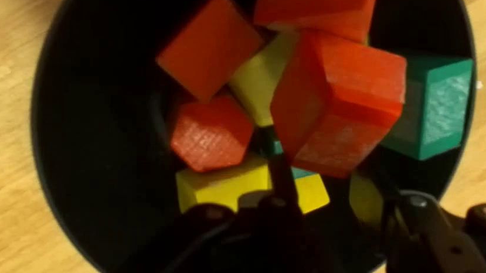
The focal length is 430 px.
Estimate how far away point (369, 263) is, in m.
0.20
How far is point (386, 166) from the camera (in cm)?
21.7
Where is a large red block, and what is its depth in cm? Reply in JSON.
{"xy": [211, 135], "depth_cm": 19.1}
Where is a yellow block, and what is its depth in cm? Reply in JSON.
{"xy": [252, 84], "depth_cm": 18.3}
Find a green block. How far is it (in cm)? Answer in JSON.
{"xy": [425, 135], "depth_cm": 17.2}
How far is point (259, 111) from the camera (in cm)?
19.1
